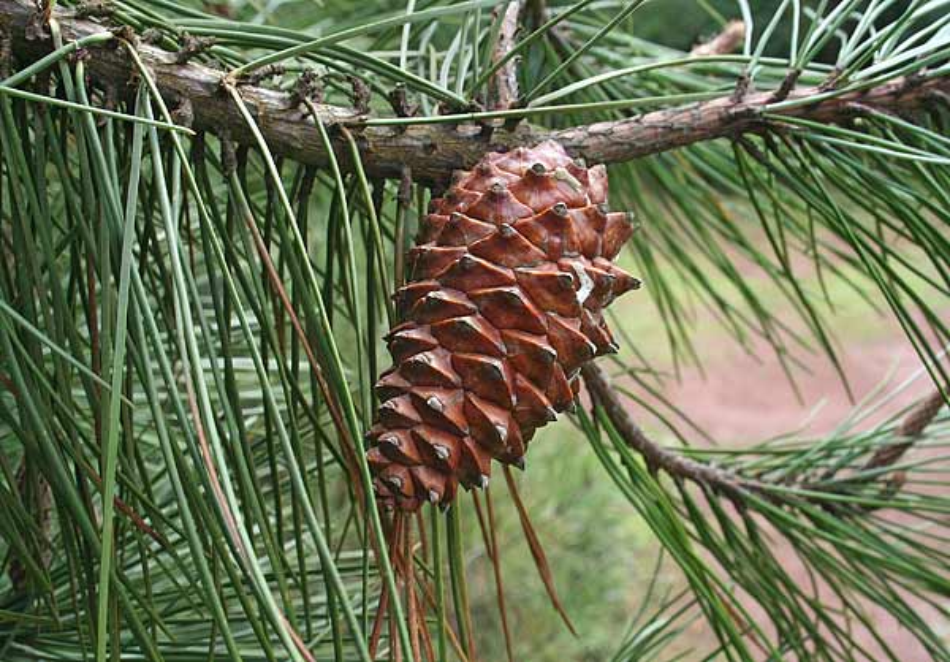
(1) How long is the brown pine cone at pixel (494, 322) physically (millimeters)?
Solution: 125 millimetres.
